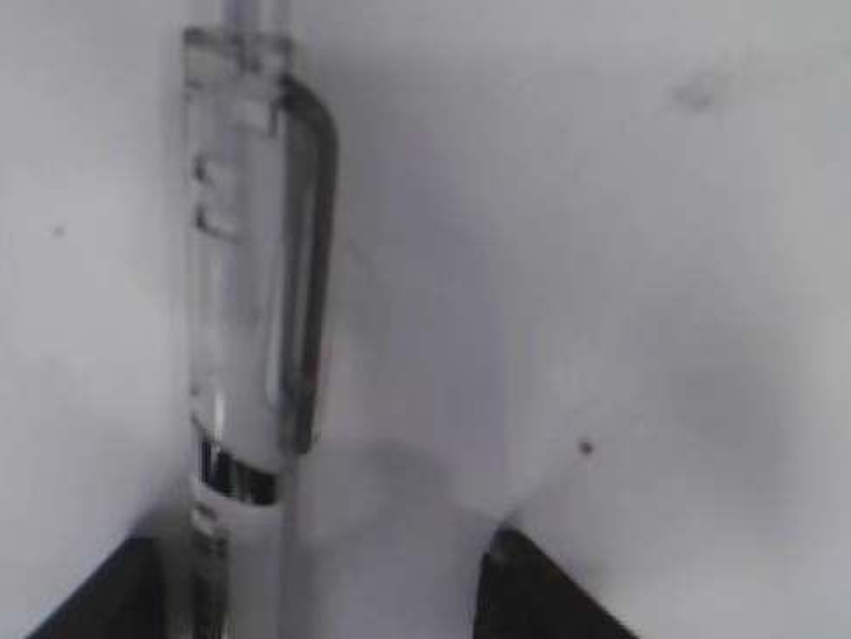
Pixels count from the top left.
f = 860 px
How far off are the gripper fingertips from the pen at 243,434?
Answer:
around 3.1 centimetres
